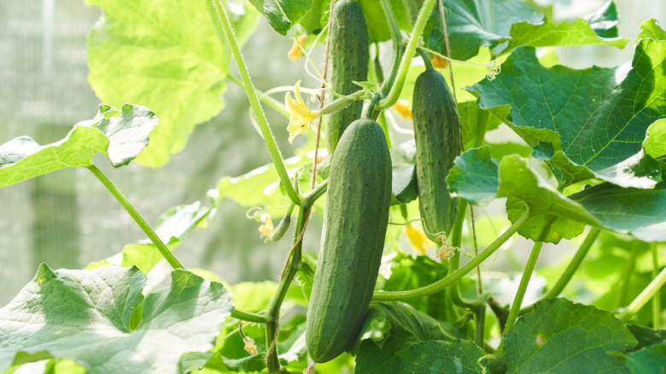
**Say the depth of pixel (493,84). (in centimetres) A rough figure will do.**
63

**Estimate the camera's range to the green stem near (454,274). (in centimetres) A rough figure will do.**
57

**Need depth of the large green cucumber near (350,239) from the camera. (in centimetres) A rough figure will do.**
54

**How much distance separates the camera from the smaller cucumber near (435,150)? (in centimetres) A rough figure will do.**
59

**Camera distance of the yellow flower near (298,113)? (in centimetres) A rough figure will do.**
59

**How far into the scene is the large green leaf near (520,194), counting from the camera? (in centimetres) A rough figure will do.**
53

**Let me know the depth of pixel (129,148). (in centimetres) A rough figure will do.**
56

**Need depth of pixel (332,217) from the camera. (in centimetres) A rough figure will do.**
55

